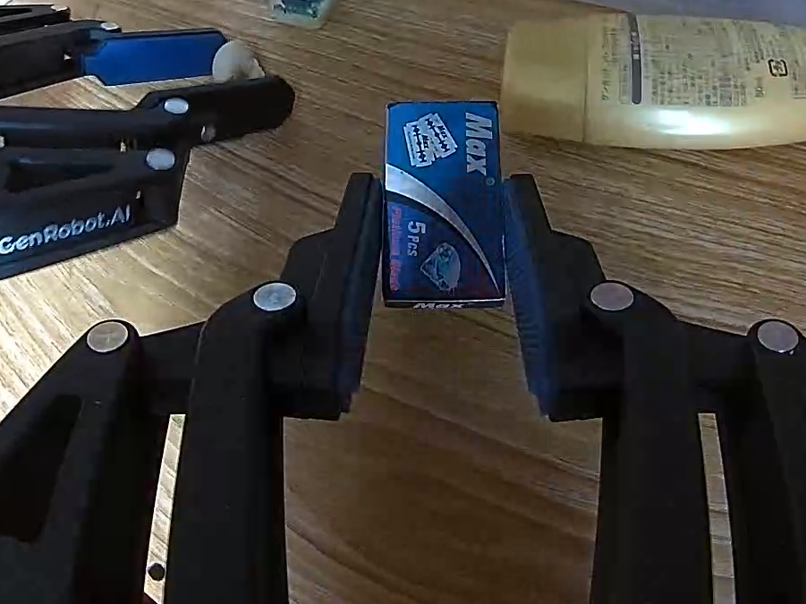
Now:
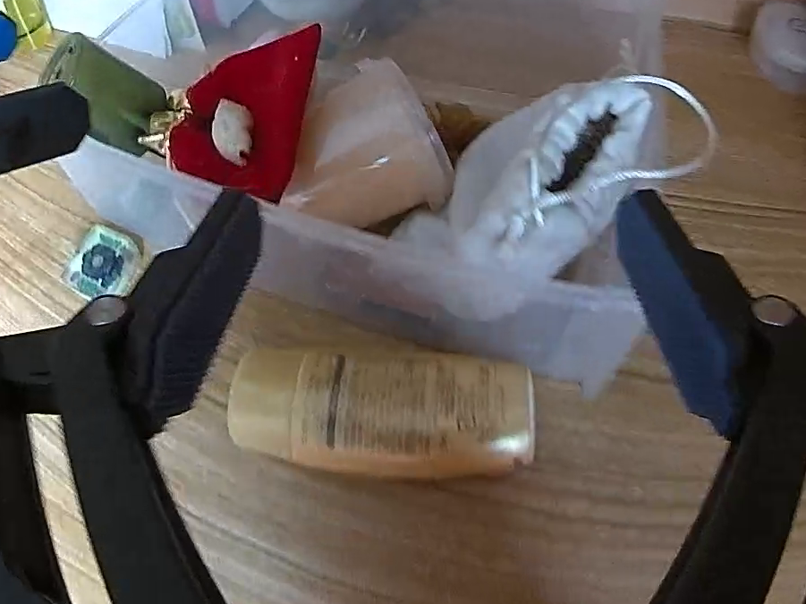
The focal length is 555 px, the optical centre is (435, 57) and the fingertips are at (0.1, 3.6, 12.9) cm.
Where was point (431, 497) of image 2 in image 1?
[731, 188]
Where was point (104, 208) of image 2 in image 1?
out of view
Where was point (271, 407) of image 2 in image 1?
[561, 68]
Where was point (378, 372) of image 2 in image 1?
[675, 23]
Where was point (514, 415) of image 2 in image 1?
out of view
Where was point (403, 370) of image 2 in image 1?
[699, 22]
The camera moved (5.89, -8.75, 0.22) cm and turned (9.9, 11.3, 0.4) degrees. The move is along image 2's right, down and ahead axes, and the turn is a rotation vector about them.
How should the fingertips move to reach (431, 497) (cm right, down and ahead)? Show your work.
In image 1: (731, 188)
Lens distortion: too large to triangulate
Estimated depth ≈ 14.5 cm
Right of the camera ≈ -0.1 cm
Down from the camera ≈ 15.0 cm
From the fingertips = (right, down, depth) - fingertips = (-0.1, 15.0, 14.5) - (0.1, 3.6, 12.9) = (-0.2, 11.4, 1.6) cm
Between the fingers? no
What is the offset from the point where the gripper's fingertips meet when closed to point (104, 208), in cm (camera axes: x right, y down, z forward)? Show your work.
In image 1: out of view, so can't triangulate
Estimated depth ≈ 22.7 cm
Right of the camera ≈ -16.1 cm
Down from the camera ≈ 7.3 cm
From the fingertips = (right, down, depth) - fingertips = (-16.1, 7.3, 22.7) - (0.1, 3.6, 12.9) = (-16.2, 3.7, 9.8) cm
Between the fingers? no
